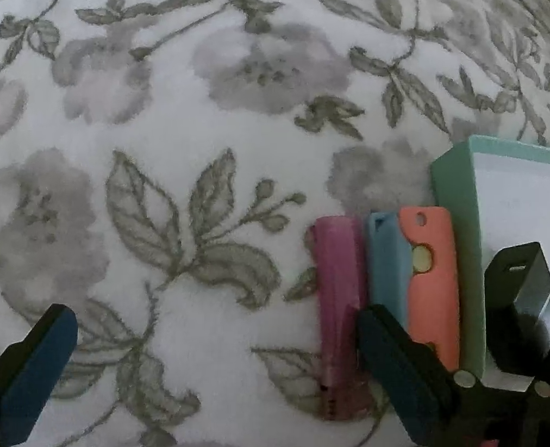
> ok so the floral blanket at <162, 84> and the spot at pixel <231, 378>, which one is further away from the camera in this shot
the floral blanket at <162, 84>
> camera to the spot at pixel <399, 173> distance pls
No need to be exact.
roughly 146 mm
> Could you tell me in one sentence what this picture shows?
A robot gripper's dark fingers reach over a pale fabric with a grey floral pattern, next to a few small colourful objects and a green-edged box with a white interior.
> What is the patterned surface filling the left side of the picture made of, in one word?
Fabric
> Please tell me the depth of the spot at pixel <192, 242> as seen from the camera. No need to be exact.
roughly 121 mm
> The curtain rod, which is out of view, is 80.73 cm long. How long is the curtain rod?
The curtain rod is 80.73 cm long.
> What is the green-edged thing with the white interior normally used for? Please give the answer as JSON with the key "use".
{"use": "holding or storing items"}
